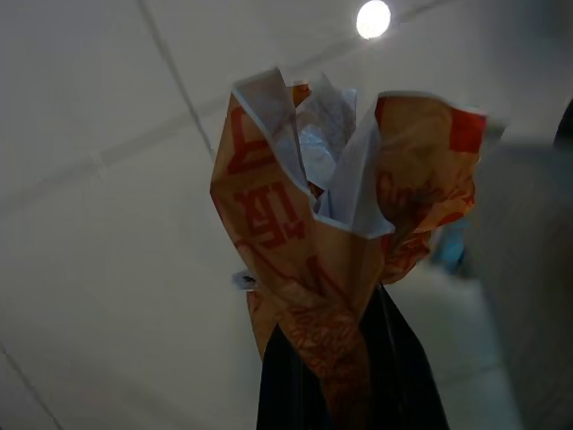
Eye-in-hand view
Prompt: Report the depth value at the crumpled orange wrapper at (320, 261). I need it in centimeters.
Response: About 6.9 cm from the camera.

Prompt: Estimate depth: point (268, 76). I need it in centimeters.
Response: Maybe 8.3 cm.

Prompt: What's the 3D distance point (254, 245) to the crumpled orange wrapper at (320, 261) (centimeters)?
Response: Just about 1.2 cm.

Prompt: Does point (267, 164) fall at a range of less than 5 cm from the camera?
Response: Nope

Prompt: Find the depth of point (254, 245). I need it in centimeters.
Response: 7.2 cm.

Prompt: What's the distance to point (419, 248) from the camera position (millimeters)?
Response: About 90 mm.

